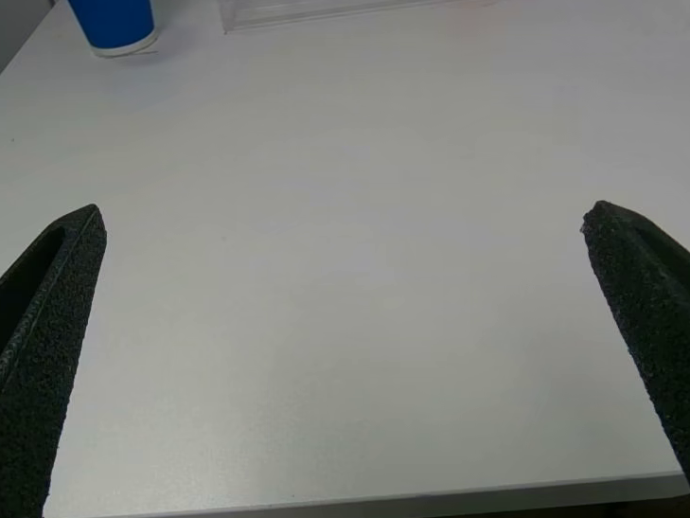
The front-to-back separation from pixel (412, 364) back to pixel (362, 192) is 8.5 centimeters.
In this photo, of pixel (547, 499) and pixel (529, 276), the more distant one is pixel (529, 276).
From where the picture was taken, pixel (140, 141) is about 40.7 centimeters away.
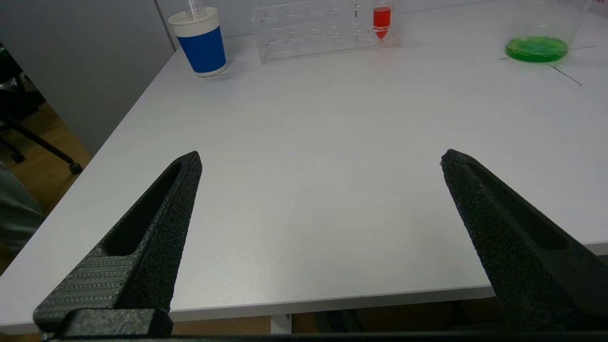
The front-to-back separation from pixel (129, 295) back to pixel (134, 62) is 71.6 centimeters.
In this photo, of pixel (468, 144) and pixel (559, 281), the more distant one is pixel (468, 144).
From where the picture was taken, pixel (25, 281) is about 26.3 centimeters away.
